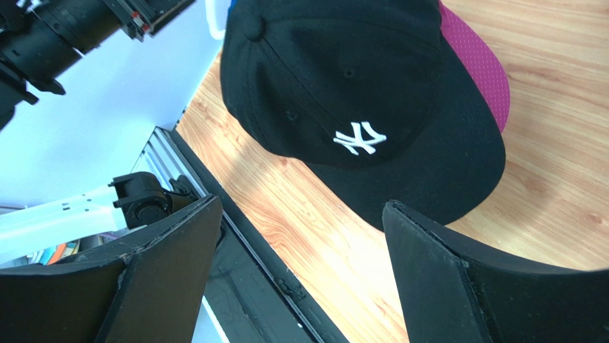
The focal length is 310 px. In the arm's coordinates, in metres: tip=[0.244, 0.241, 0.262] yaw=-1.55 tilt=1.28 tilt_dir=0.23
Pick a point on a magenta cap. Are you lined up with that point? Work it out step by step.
Magenta cap: pixel (478, 64)
Going straight down, the gripper lands at: (428, 245)
Error right in the image ≈ 0.084 m
Error up in the image ≈ 0.141 m
Image right, in the arm's axes = (cos(yaw), sin(yaw)) = (cos(-1.55), sin(-1.55)) = (0.021, -1.000)
Image up, in the arm's axes = (-sin(yaw), cos(yaw)) = (1.000, 0.021)
Move = error right × image right + error up × image up = 0.084 × (0.021, -1.000) + 0.141 × (1.000, 0.021) = (0.143, -0.081) m
Target = tip + move = (0.244, 0.241) + (0.143, -0.081) = (0.387, 0.160) m
Distance to move = √(0.143² + (-0.081)²) = 0.164 m
Lined up (within 0.02 m)? 0.164 ≥ 0.02, so no
